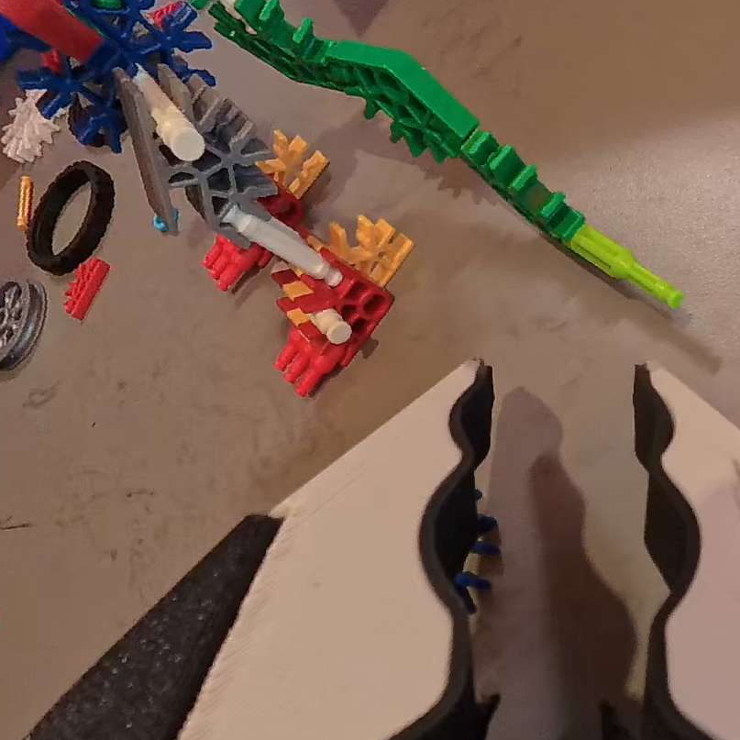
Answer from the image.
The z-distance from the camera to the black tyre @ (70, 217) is 34.4 cm.
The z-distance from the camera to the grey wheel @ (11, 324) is 33.7 cm.
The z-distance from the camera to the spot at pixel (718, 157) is 15.2 cm.
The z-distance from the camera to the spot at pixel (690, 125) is 15.9 cm.
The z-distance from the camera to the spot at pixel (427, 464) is 10.5 cm.
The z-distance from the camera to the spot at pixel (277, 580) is 8.9 cm.
